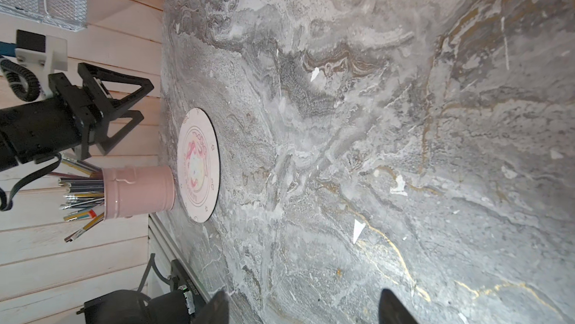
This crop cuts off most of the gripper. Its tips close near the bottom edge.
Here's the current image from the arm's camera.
Input: 50 cm forward along the gripper axis — would that still leave it short of the coaster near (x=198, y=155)?
[A] Yes [B] No
Output: [B]
Input: Test item: indicate whether the coaster is located left or right of the gripper.
[A] right [B] left
Output: [B]
